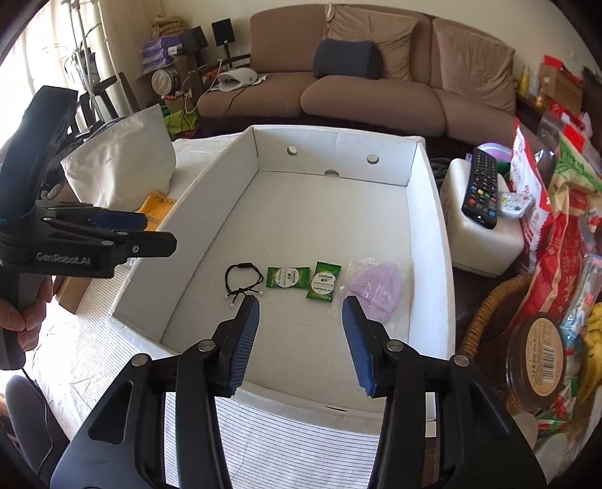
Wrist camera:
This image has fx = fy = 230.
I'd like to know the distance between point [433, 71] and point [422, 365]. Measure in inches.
My estimate is 59.5 inches.
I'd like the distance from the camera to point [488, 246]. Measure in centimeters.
About 22.4 centimeters.
